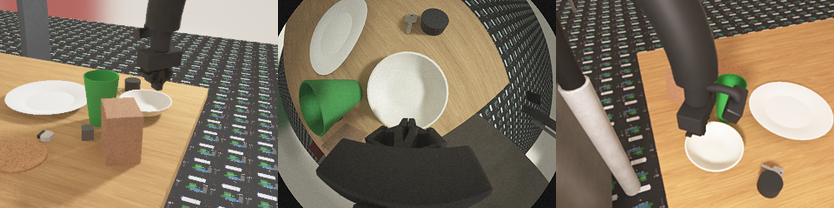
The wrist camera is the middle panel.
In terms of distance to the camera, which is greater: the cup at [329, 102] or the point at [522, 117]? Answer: the point at [522, 117]
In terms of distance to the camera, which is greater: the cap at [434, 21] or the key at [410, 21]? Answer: the key
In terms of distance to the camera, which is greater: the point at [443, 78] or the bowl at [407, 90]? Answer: the bowl at [407, 90]
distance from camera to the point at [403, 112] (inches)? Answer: 7 inches
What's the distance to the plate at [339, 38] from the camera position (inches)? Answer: 5 inches
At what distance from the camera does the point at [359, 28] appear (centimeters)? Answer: 12 centimeters
